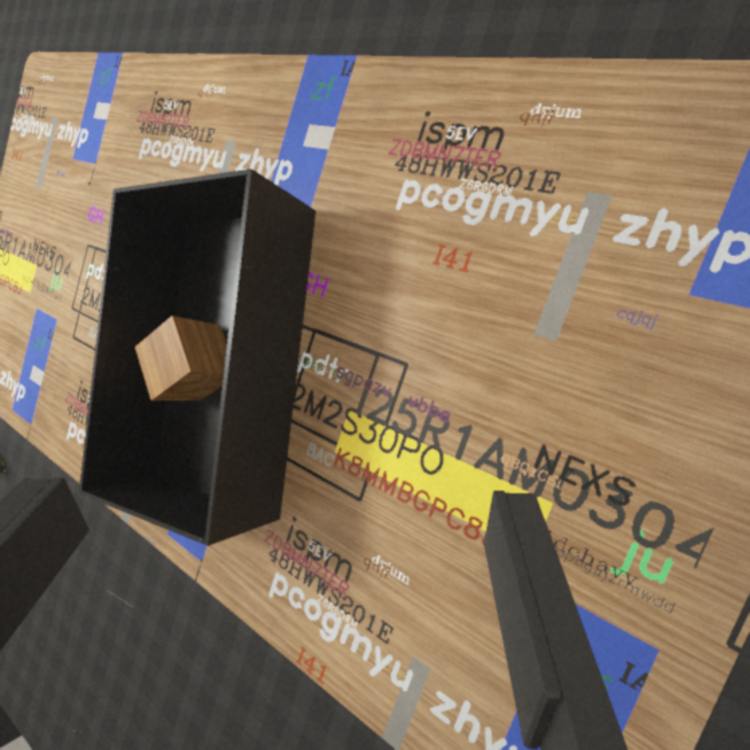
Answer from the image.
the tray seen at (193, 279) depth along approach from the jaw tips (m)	0.174
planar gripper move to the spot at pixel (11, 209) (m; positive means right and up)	-0.285, +0.002
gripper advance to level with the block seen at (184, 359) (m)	0.114
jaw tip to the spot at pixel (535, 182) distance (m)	0.151
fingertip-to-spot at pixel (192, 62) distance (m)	0.288
